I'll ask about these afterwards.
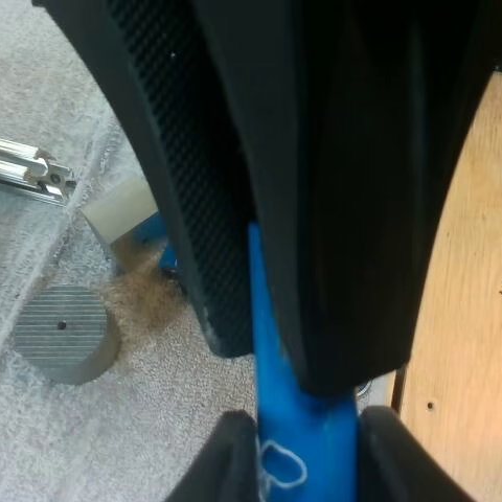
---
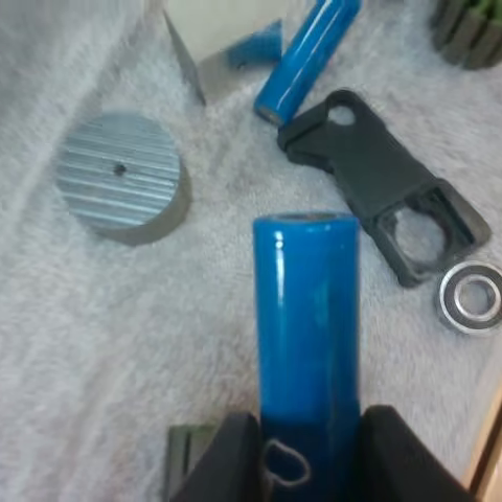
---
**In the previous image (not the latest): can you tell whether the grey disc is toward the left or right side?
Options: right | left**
left

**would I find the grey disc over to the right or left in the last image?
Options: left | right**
left

